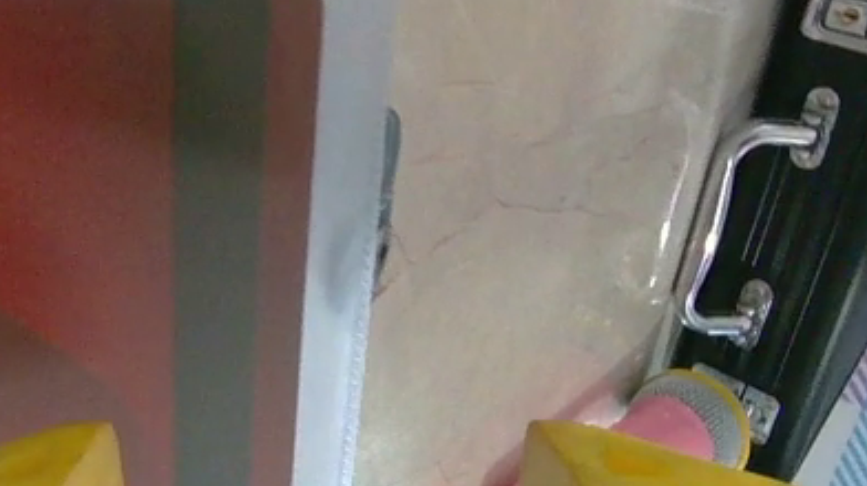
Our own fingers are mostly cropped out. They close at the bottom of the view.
Q: The red card @ column 63, row 272 sits on which side of the fingers, left or right?
(A) left
(B) right
A: (A)
Q: From the gripper's perspective, how far above or below its aim is the red card @ column 63, row 272?
A: Up by 0.6 inches
Q: In the direction the gripper is pointing, how far off is the red card @ column 63, row 272?
(A) 0.6 inches
(B) 3.6 inches
(C) 1.1 inches
(D) 2.0 inches
A: (A)
